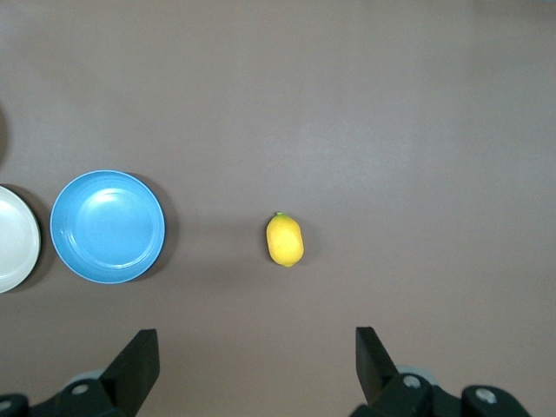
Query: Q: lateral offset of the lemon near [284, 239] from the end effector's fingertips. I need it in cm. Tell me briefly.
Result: That's 2 cm to the right.
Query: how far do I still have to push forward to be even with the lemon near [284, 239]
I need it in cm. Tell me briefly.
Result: The lemon near [284, 239] is 37 cm ahead.
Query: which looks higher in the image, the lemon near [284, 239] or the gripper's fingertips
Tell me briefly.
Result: The lemon near [284, 239] is higher in the image.
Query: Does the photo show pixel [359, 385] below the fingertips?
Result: Yes.
